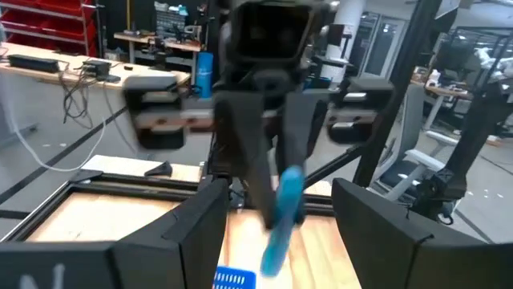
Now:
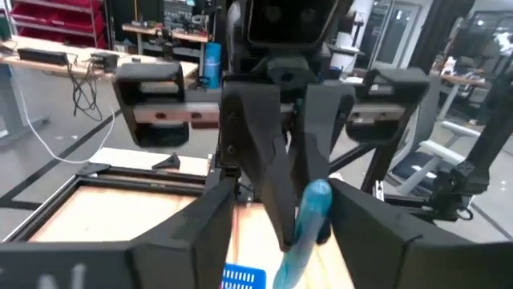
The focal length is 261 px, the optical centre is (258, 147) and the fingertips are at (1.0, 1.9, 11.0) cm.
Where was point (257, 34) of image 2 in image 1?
[245, 51]
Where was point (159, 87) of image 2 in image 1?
[159, 97]
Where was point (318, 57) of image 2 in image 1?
[298, 69]
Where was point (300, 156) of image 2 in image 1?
[281, 153]
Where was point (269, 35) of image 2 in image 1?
[255, 51]
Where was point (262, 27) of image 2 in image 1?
[249, 45]
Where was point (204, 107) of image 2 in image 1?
[199, 113]
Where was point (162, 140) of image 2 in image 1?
[162, 143]
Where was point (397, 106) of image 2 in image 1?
[370, 111]
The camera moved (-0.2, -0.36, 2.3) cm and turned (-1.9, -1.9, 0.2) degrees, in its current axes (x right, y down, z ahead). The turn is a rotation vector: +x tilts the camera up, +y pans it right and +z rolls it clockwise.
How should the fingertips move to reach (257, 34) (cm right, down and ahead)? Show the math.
In image 1: (245, 51)
Lens distortion: small
With the camera's turn undone = (245, 51) rotated by (1.9, 1.9, -0.2) degrees = (253, 41)
Parallax in y = 41 − 34 = 7 px, too small to triangulate
Depth ≈ 14.3 cm
Right of the camera = (x − centre x) × depth ÷ focal length = (257 − 258) × 14.3 ÷ 261 = -0.1 cm
Down from the camera = (y − centre y) × depth ÷ focal length = (34 − 147) × 14.3 ÷ 261 = -6.2 cm
Offset = (right, down, depth) − fingertips = (-0.1, -6.2, 14.3) − (1.0, 1.9, 11.0) = (-1.1, -8.1, 3.3) cm
Would the fingertips close on that exact spot? no
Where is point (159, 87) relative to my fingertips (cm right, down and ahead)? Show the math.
In image 1: (159, 97)
Lens distortion: small
With the camera's turn undone = (159, 97) rotated by (1.9, 1.9, -0.2) degrees = (168, 89)
Parallax in x = 168 − 159 = 9 px, too small to triangulate
Depth ≈ 14.9 cm
Right of the camera = (x − centre x) × depth ÷ focal length = (159 − 258) × 14.9 ÷ 261 = -5.7 cm
Down from the camera = (y − centre y) × depth ÷ focal length = (87 − 147) × 14.9 ÷ 261 = -3.4 cm
Offset = (right, down, depth) − fingertips = (-5.7, -3.4, 14.9) − (1.0, 1.9, 11.0) = (-6.7, -5.3, 3.9) cm
Would the fingertips close on that exact spot? no
